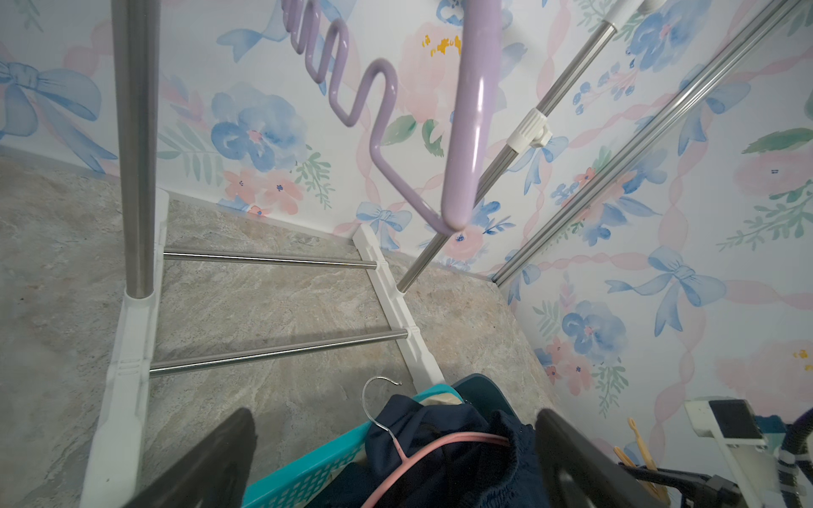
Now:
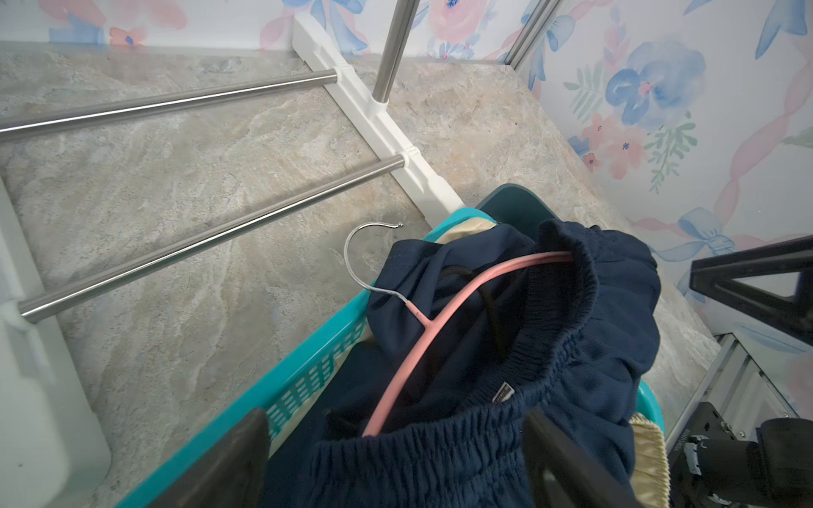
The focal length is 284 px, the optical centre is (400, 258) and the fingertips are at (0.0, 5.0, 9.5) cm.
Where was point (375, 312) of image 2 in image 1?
[372, 440]
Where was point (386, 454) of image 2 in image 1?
out of view
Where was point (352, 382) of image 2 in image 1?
[342, 490]
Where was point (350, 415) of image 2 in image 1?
out of view
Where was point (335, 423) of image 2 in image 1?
out of view
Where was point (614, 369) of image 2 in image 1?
out of view
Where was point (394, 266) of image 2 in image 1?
[389, 412]
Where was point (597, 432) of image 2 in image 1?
out of view
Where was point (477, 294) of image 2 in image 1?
[440, 451]
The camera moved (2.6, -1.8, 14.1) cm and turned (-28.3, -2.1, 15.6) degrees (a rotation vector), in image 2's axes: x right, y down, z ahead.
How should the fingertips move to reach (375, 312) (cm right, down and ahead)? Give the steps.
Same point in image 1: (372, 440)
Lens distortion: small, but non-square pixels can throw off triangulation
Depth ≈ 18.9 cm
Right of the camera ≈ -1.7 cm
Down from the camera ≈ 3.3 cm
Offset = (right, down, depth) - fingertips = (-1.7, 3.3, 18.9) - (0.0, 5.0, 9.5) = (-1.7, -1.7, 9.4) cm
If I closed now, would that point be between the fingertips? no
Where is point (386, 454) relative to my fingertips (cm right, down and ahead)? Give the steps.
Same point in image 1: out of view, so can't triangulate
Depth ≈ 12.1 cm
Right of the camera ≈ -0.6 cm
Down from the camera ≈ 7.8 cm
Offset = (right, down, depth) - fingertips = (-0.6, 7.8, 12.1) - (0.0, 5.0, 9.5) = (-0.6, 2.8, 2.6) cm
If I closed now, would that point be between the fingertips? no
